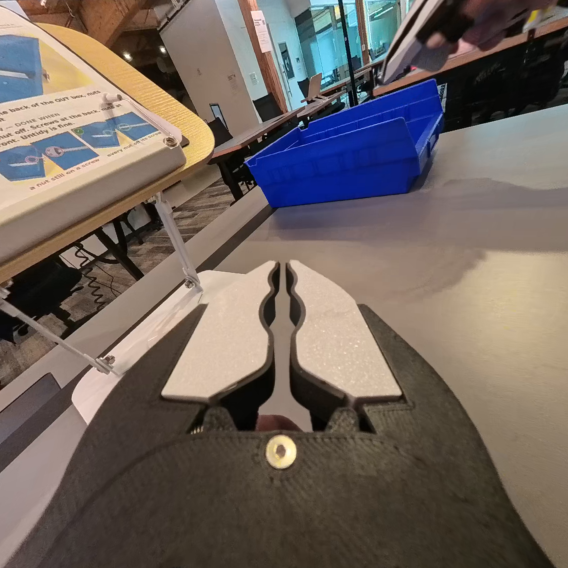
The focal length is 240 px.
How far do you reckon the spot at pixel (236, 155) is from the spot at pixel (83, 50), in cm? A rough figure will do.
It's about 240 cm.
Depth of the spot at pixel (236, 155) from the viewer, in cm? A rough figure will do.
Estimated at 240 cm.
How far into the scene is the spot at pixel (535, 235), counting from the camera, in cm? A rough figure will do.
Its depth is about 22 cm.
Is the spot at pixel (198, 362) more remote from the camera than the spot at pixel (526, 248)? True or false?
False
